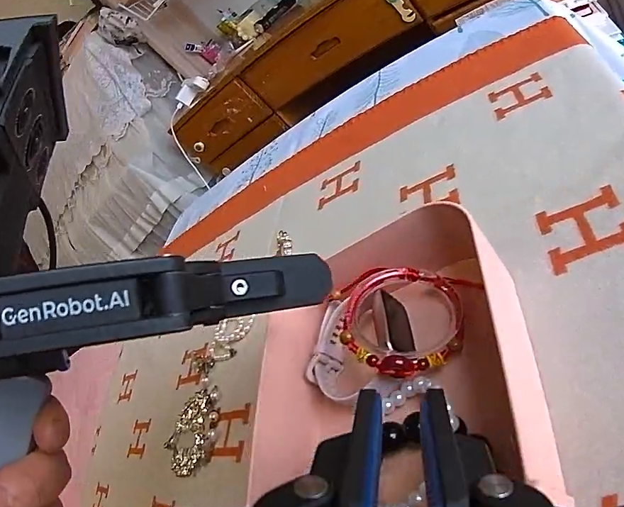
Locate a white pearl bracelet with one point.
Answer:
(405, 403)

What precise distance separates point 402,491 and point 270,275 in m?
0.112

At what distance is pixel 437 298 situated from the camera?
0.731 feet

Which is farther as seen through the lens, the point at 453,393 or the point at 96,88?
the point at 96,88

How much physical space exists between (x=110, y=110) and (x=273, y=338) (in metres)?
1.459

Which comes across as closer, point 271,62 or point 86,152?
point 271,62

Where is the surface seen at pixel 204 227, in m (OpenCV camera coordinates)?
(-0.155, -0.038, 0.609)

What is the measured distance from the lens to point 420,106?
0.377 metres

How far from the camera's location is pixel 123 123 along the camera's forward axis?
1.391 metres

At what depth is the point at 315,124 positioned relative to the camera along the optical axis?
0.551 metres

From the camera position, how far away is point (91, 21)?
1.264 metres

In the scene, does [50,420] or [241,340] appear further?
[241,340]

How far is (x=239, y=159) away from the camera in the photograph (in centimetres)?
135.7

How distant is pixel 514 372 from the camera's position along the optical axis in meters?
0.127

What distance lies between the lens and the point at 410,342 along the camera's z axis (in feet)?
0.701

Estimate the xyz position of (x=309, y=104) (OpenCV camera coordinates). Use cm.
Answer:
(-1.9, -42.9, 120.6)

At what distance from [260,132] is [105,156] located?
644 millimetres

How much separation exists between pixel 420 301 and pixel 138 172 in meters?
1.347

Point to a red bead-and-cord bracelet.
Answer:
(398, 364)

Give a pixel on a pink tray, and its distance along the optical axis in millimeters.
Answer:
(504, 340), 134 millimeters

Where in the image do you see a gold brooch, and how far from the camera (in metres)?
[196, 432], 0.325 metres
